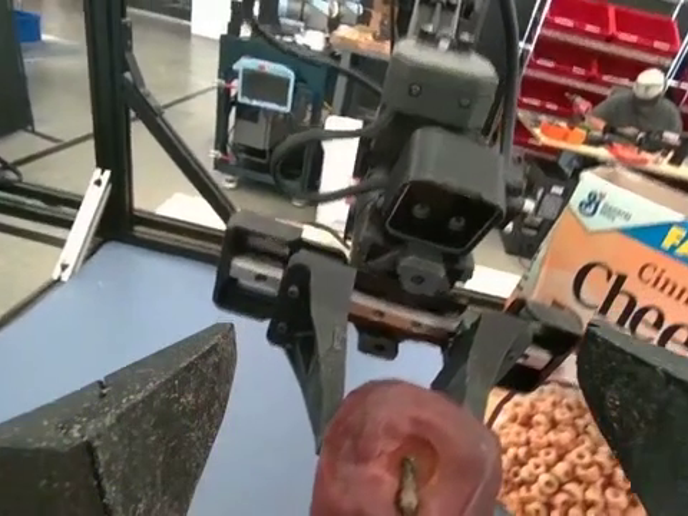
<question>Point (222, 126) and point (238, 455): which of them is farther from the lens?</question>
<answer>point (222, 126)</answer>
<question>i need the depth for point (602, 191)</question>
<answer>about 29.0 centimeters</answer>
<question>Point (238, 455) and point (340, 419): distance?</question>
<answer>about 31.0 centimeters</answer>
